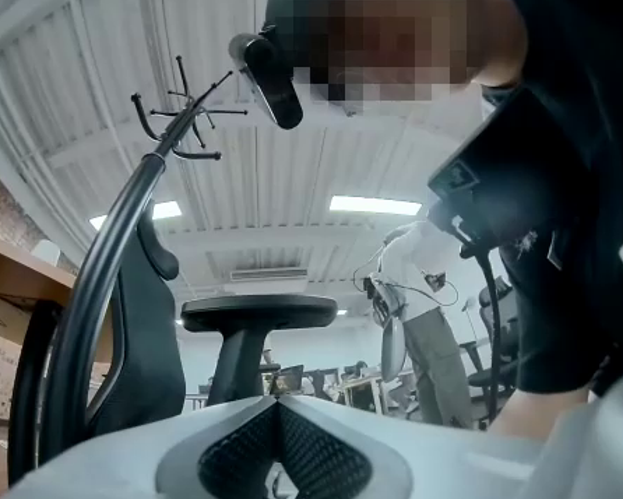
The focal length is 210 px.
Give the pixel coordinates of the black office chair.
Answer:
(147, 343)

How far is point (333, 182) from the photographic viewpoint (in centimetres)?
276.2

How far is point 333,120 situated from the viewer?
205.3cm

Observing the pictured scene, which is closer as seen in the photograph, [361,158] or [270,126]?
[270,126]

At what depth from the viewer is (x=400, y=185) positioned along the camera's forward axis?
2.97m

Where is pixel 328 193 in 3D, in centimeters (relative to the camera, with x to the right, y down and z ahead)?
(24.1, -74.9, 287.3)

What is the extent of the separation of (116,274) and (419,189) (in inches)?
139.35

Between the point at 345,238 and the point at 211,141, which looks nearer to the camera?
the point at 211,141

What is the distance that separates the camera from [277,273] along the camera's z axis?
3744mm

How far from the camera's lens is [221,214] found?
2.73 meters

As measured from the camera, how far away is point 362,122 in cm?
212.9

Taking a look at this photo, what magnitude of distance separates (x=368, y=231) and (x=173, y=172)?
2.88 metres

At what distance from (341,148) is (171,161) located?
194.2cm

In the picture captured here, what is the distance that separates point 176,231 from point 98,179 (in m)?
1.29

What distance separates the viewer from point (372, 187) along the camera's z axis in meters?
2.92

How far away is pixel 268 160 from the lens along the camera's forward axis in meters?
2.35

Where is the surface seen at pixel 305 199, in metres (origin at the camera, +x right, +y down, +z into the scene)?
(-0.075, -0.680, 2.868)

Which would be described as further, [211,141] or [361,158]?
[361,158]
